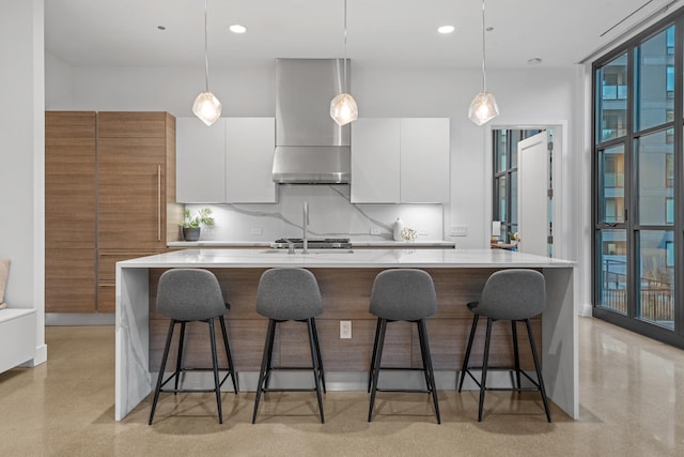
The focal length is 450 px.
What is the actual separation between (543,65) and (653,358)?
347 cm

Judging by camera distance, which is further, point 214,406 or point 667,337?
point 667,337

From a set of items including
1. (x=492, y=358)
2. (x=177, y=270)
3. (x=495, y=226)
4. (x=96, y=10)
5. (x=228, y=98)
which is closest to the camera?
(x=177, y=270)

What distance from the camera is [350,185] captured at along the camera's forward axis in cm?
536

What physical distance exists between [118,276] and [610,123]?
523cm

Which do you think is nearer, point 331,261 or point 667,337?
point 331,261

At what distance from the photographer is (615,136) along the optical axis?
16.4 feet

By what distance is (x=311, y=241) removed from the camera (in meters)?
5.02

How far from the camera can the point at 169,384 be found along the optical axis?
3064mm

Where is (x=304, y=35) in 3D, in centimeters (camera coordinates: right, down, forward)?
(-39, -196, 454)

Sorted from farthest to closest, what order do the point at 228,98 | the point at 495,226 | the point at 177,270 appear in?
the point at 495,226
the point at 228,98
the point at 177,270

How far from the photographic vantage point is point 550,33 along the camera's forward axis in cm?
449

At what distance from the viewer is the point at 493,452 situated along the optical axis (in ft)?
7.30

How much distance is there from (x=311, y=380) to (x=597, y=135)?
14.7 feet

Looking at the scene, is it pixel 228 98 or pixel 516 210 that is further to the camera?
pixel 516 210

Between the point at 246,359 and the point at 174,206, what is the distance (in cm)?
272

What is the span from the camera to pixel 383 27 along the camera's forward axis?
4.34 meters

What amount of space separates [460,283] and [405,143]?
2.48 meters

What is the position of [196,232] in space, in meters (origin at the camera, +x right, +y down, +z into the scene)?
(-1.70, 0.05, 5.21)

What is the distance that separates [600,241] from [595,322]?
37.7 inches

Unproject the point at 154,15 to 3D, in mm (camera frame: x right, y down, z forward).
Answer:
(-1725, -1956, 4102)

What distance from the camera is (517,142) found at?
270 inches

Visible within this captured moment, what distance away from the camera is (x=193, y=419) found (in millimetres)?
2609
